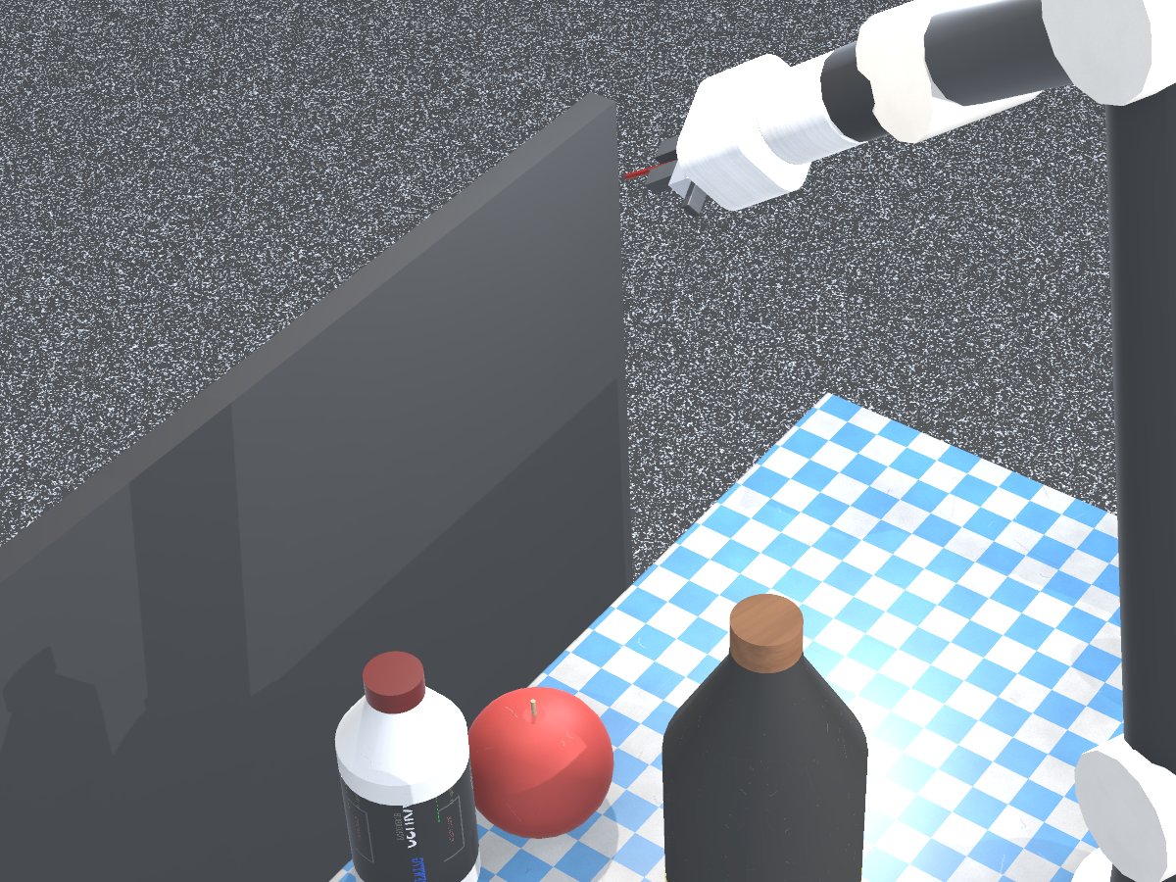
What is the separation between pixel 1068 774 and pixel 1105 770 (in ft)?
0.610

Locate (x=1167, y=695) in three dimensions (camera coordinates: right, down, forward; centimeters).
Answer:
(26.2, 11.5, 113.7)

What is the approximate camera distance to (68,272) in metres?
3.237

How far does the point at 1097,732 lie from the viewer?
4.537ft

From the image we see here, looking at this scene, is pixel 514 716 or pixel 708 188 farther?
pixel 708 188

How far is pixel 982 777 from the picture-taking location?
136.2cm

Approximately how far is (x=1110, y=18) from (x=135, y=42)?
112.26 inches

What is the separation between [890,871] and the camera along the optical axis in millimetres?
1315

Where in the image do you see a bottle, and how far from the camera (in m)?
(407,779), 1.237 m

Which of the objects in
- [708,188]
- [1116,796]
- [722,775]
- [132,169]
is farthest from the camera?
[132,169]

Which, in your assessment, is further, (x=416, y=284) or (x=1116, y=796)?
(x=416, y=284)

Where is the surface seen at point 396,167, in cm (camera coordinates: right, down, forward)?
(-25.8, -36.9, 338.9)

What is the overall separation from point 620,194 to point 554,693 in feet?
6.723

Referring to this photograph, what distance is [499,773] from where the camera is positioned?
1.297 metres

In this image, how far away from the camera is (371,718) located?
4.060 feet

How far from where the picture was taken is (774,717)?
3.377 feet

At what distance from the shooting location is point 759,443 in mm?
2936

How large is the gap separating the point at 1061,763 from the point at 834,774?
1.177ft
